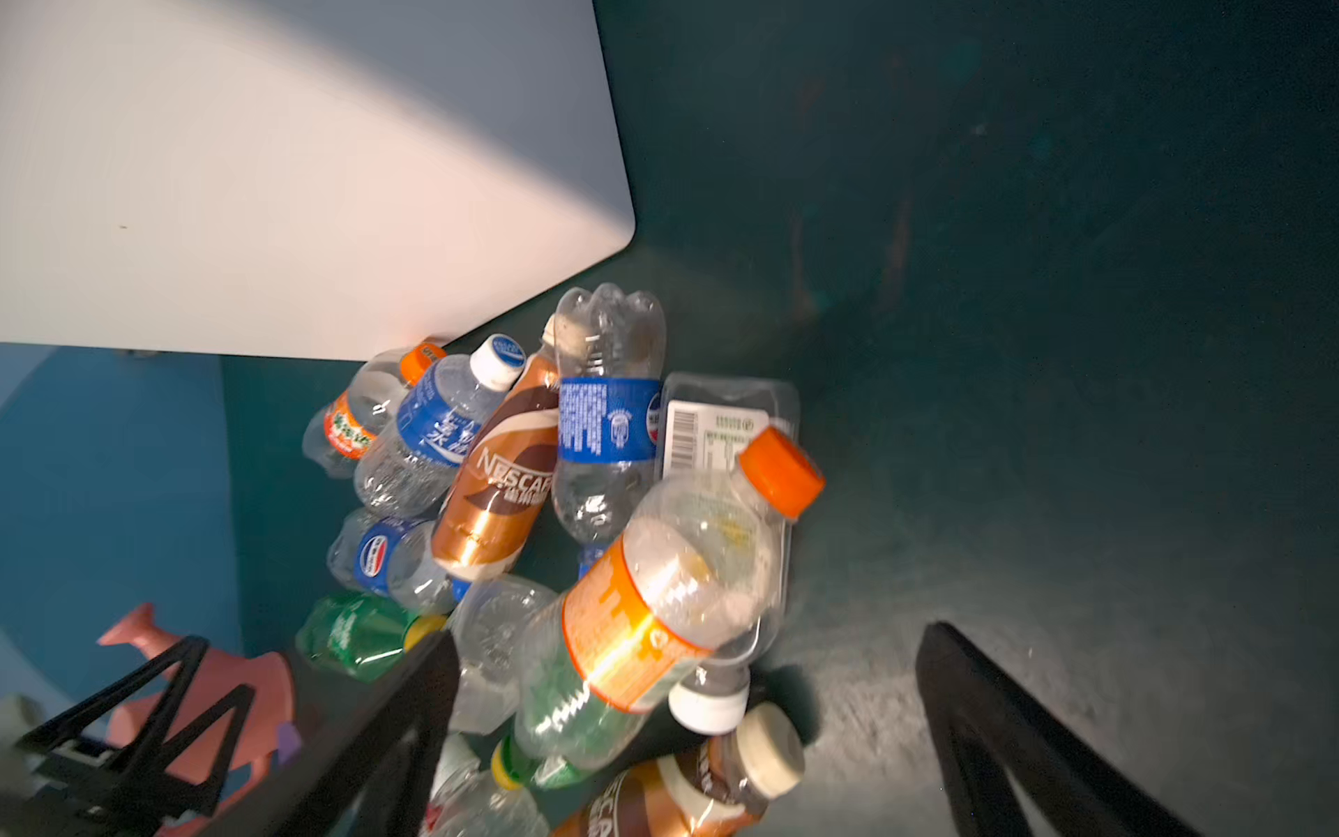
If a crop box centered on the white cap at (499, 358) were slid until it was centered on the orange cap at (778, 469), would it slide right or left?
right
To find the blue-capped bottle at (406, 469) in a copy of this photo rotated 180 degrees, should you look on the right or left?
right
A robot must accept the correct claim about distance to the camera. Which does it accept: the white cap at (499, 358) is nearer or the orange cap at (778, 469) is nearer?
the orange cap is nearer
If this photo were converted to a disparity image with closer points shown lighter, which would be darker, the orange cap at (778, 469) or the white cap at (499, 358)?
the white cap
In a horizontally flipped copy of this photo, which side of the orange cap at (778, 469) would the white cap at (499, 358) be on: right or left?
right
